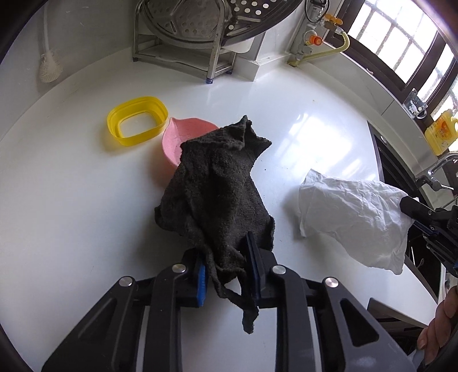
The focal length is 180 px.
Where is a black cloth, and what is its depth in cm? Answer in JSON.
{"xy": [212, 203], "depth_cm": 9.8}
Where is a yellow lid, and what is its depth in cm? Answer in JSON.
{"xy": [150, 105], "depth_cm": 18.9}
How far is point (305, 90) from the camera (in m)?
0.348
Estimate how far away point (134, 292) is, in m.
0.060
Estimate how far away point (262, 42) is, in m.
0.235
